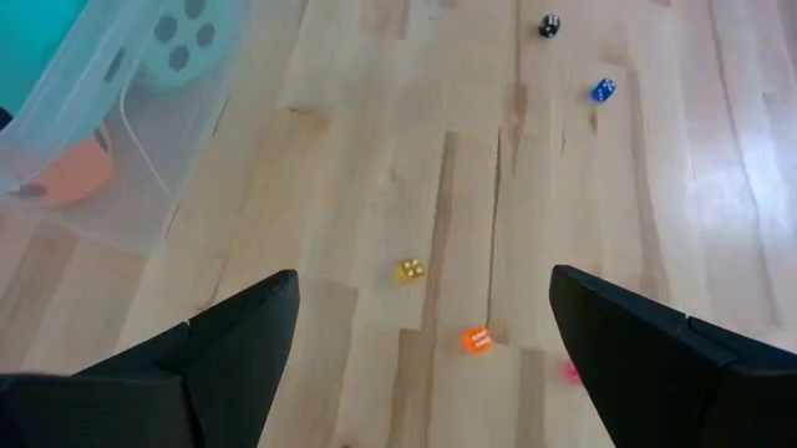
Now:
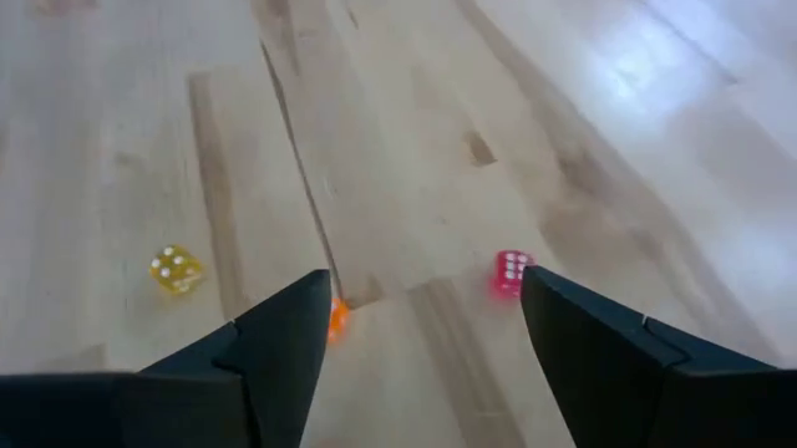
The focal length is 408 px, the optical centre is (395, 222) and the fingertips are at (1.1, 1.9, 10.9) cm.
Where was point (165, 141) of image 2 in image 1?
[420, 175]
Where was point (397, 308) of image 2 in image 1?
[512, 356]
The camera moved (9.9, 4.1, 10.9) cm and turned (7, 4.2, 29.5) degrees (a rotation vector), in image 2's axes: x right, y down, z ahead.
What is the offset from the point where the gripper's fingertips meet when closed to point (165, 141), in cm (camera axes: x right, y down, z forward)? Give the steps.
Same point in image 1: (420, 175)
Lens distortion: small
Without the rotation = (420, 175) rotated by (-7, -4.2, -29.5) degrees = (378, 224)
Shift in x = 378 - 165 = 213 px
Pixels from centre = 378 - 395 = -17 px
Depth = (focal length * move right - pixels from centre * move ahead) / shift = (408 * 9.9 - (-17) * 10.9) / 213 = (4039.2 - (-185.3)) / 213 = 4224.5 / 213 = 19.8 cm
Right of the camera: about -11.3 cm
Down from the camera: about -4.0 cm
From the fingertips = (right, down, depth) - fingertips = (-11.3, -4.0, 19.8) - (1.1, 1.9, 10.9) = (-12.4, -5.9, 8.9) cm
Would the fingertips close on that exact spot? no
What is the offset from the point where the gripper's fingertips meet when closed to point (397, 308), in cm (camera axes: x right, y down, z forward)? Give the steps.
Same point in image 1: (512, 356)
Lens distortion: small
Without the rotation = (512, 356) rotated by (-7, -4.2, -29.5) degrees = (549, 337)
Shift in x = 549 - 397 = 152 px
Pixels from centre = 549 - 395 = 154 px
Depth = (focal length * move right - pixels from centre * move ahead) / shift = (408 * 9.9 - 154 * 10.9) / 152 = (4039.2 - 1678.6) / 152 = 2360.6 / 152 = 15.5 cm
Right of the camera = (x - centre x) * depth / focal length = (397 - 395) * 15.5 / 408 = 0.1 cm
Down from the camera = (y - centre y) * depth / focal length = (308 - 222) * 15.5 / 408 = 3.3 cm
From the fingertips = (right, down, depth) - fingertips = (0.1, 3.3, 15.5) - (1.1, 1.9, 10.9) = (-1.0, 1.4, 4.6) cm
Would the fingertips close on that exact spot? no
